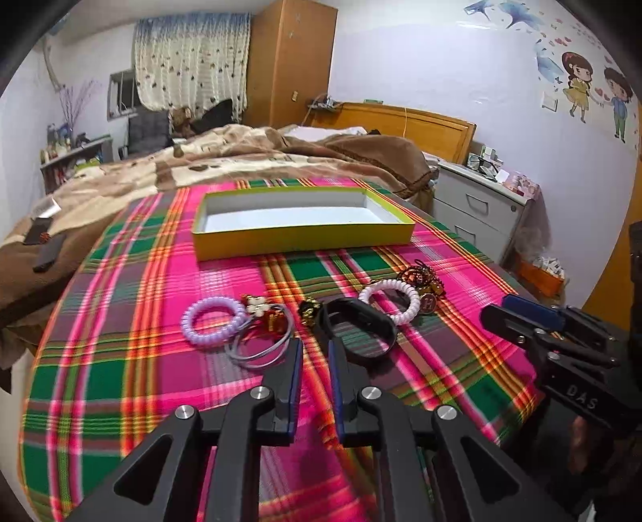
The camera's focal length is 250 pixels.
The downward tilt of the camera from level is 32 deg.
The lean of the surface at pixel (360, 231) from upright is 2 deg.
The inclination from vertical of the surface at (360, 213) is 89 deg.
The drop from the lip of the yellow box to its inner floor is 31 millimetres.
